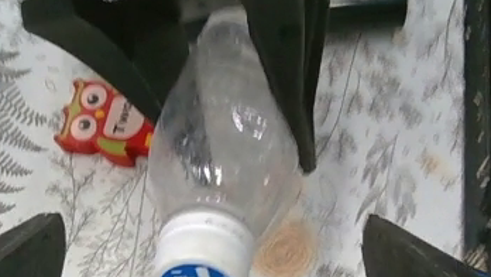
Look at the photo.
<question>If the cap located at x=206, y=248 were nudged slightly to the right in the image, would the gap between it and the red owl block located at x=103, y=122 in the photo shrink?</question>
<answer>no</answer>
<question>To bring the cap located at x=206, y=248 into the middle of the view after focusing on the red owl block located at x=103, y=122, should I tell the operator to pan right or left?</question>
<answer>right</answer>
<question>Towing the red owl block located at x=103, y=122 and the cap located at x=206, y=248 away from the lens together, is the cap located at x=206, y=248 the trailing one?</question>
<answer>yes</answer>
